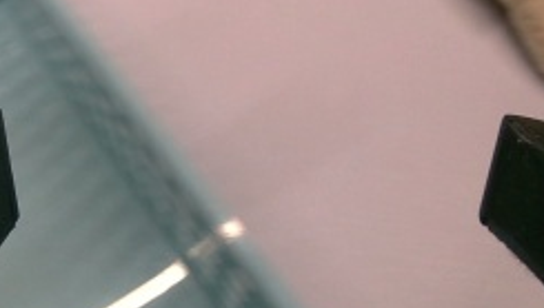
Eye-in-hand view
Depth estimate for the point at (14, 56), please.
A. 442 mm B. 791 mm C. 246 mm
C. 246 mm

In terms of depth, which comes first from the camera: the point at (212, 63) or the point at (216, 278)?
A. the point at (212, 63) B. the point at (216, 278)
B. the point at (216, 278)

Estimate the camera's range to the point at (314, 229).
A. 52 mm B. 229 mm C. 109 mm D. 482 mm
B. 229 mm

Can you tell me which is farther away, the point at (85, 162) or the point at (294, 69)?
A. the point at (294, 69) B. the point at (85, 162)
A. the point at (294, 69)

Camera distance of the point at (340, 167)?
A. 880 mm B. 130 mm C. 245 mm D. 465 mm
C. 245 mm

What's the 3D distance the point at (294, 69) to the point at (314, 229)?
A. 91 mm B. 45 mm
A. 91 mm

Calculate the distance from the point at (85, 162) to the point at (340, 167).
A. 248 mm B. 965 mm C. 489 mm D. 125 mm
D. 125 mm

